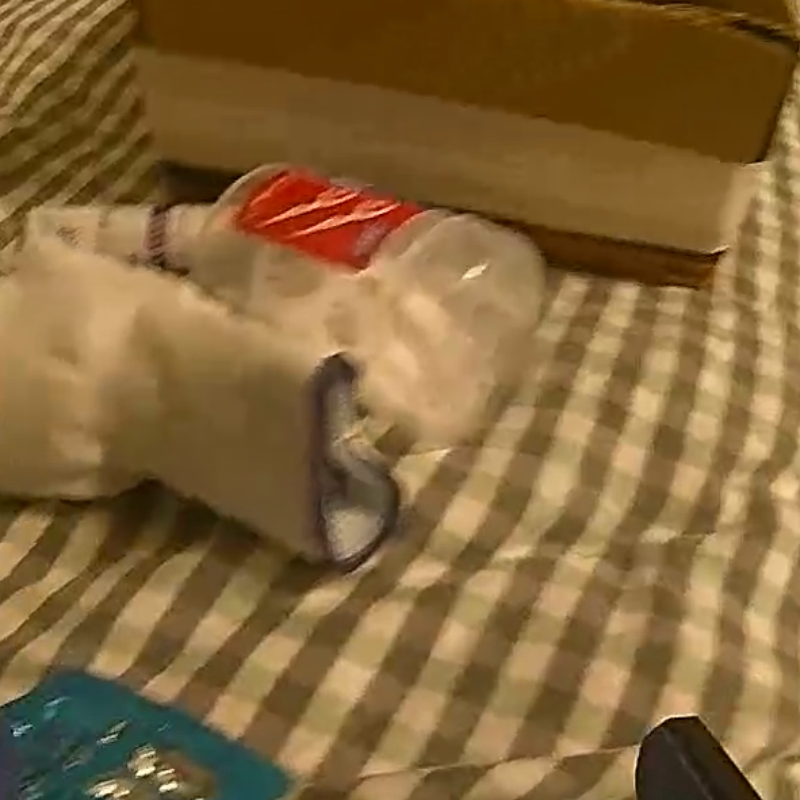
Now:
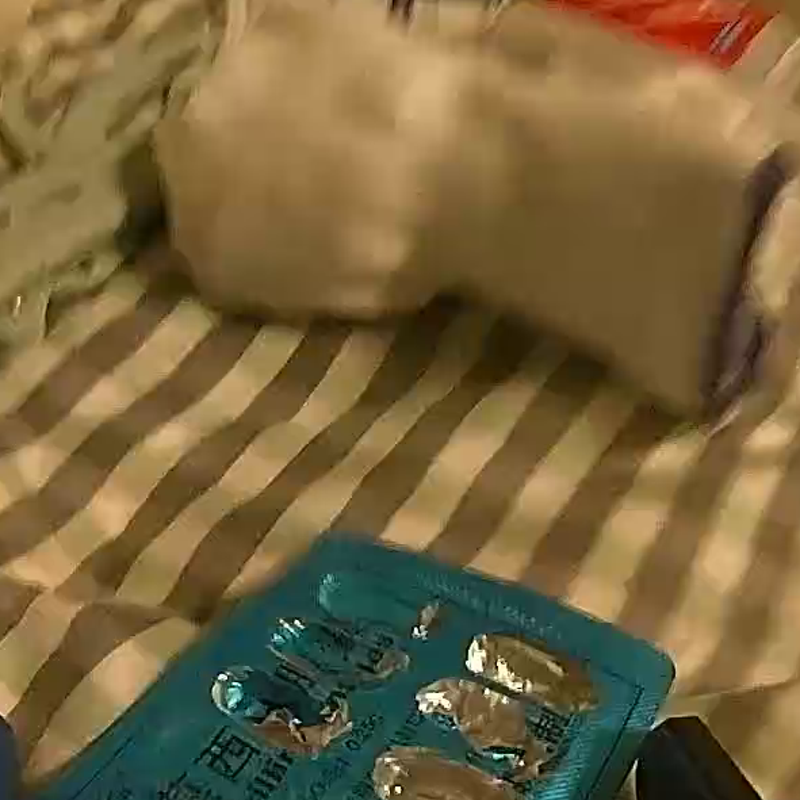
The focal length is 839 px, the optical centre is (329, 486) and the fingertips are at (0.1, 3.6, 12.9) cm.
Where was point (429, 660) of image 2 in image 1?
[103, 758]
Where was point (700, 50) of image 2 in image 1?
[336, 259]
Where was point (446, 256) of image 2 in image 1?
[129, 455]
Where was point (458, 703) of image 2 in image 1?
[116, 790]
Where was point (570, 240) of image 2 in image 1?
[203, 441]
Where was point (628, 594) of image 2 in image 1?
[259, 710]
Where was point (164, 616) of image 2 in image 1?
out of view
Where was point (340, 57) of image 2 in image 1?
[50, 305]
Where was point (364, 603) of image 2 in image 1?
[68, 716]
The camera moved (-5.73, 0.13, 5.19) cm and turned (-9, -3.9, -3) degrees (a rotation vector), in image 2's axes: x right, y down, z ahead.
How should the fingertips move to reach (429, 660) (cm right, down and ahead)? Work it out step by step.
Same point in image 1: (103, 758)
Lens distortion: too large to triangulate
Estimated depth ≈ 12.3 cm
Right of the camera = (x − centre x) × depth / focal length = (429 − 329) × 12.3 / 839 = 1.5 cm
Down from the camera = (y − centre y) × depth / focal length = (660 − 486) × 12.3 / 839 = 2.6 cm
Offset = (right, down, depth) − fingertips = (1.5, 2.6, 12.3) − (0.1, 3.6, 12.9) = (1.4, -1.0, -0.6) cm
Between the fingers? maybe
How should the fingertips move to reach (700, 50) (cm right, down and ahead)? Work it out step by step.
Same point in image 1: (336, 259)
Lens distortion: too large to triangulate
Estimated depth ≈ 14.7 cm
Right of the camera ≈ 7.8 cm
Down from the camera ≈ -9.2 cm
Offset = (right, down, depth) − fingertips = (7.8, -9.2, 14.7) − (0.1, 3.6, 12.9) = (7.7, -12.8, 1.8) cm
Between the fingers? no
